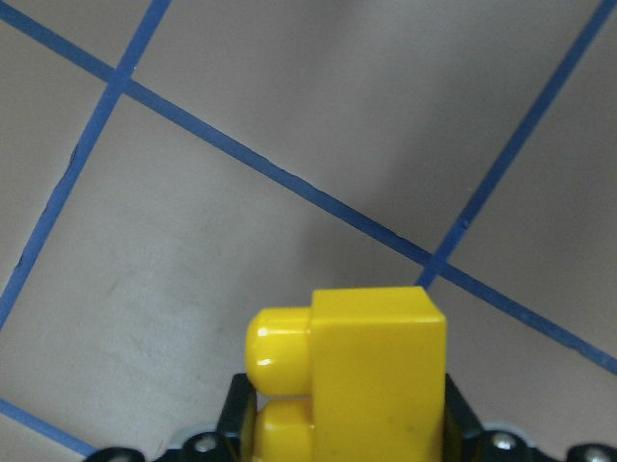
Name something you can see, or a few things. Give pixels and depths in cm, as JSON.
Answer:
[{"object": "yellow block", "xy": [372, 372], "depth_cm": 12.6}]

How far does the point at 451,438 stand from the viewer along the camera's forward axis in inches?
4.94

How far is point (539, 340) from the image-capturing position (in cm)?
31.0

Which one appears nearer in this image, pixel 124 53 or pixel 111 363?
pixel 124 53

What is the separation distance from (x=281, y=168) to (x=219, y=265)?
7.7 cm

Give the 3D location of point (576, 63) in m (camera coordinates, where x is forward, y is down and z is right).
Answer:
(0.286, -0.109, 0.171)

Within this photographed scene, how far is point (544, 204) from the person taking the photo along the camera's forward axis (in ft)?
0.98

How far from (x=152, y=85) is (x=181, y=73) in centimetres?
2.0

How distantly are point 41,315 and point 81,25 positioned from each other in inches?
7.58

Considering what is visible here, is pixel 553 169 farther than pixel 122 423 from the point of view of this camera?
No

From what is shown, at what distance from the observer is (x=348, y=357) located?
0.13 metres

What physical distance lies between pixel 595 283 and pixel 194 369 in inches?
11.09

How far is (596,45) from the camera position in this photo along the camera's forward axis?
0.934 ft

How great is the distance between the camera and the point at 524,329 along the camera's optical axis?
0.31 meters

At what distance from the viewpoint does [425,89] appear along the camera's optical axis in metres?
0.29

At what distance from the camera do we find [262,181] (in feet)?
0.96

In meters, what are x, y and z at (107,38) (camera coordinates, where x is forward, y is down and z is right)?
(0.282, -0.123, -0.128)
